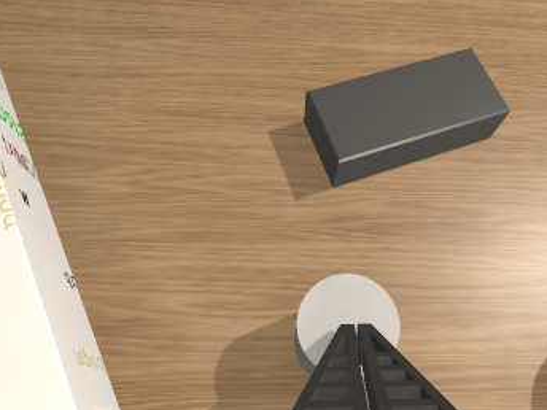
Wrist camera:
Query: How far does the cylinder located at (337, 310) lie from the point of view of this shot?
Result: 16.5 cm
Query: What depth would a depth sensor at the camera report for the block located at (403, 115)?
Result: 22.1 cm
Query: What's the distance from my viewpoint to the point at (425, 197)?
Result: 23.3 cm
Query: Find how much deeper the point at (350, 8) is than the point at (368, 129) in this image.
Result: 7.0 cm
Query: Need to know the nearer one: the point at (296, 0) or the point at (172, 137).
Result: the point at (172, 137)
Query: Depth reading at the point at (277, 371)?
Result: 20.1 cm
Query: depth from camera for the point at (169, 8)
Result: 28.7 cm
